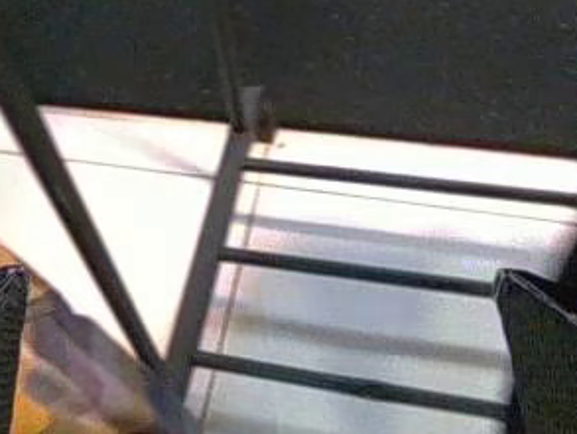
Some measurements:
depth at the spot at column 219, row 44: 76.7 centimeters
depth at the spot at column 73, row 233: 46.8 centimeters
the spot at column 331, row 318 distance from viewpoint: 89.2 centimeters
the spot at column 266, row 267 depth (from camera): 88.6 centimeters
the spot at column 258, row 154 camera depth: 94.7 centimeters
